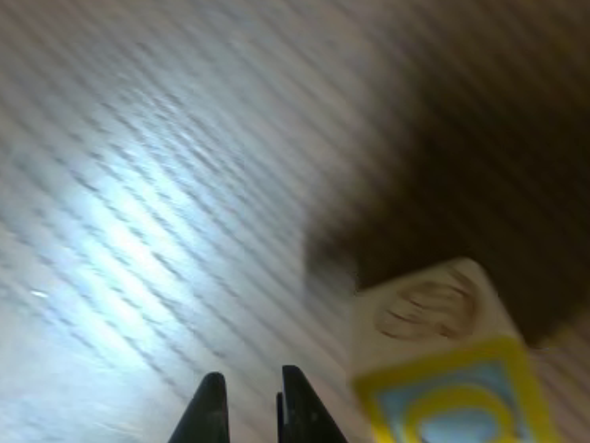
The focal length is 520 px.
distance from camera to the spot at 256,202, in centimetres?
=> 11.6 cm
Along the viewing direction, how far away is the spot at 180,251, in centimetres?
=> 12.3 cm
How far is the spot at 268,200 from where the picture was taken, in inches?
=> 4.6 in
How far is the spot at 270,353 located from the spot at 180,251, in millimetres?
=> 34 mm
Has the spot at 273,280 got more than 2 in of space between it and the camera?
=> yes
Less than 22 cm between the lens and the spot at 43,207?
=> yes
